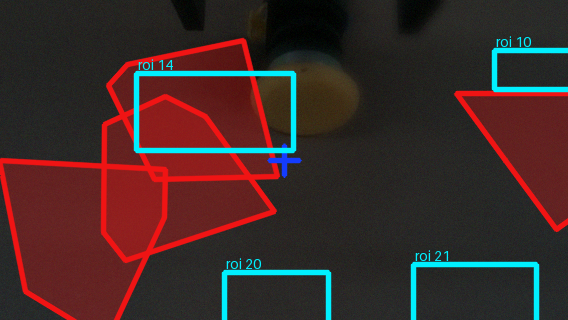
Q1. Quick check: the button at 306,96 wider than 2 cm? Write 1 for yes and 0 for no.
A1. 1

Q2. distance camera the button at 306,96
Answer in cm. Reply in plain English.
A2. Around 14.1 cm.

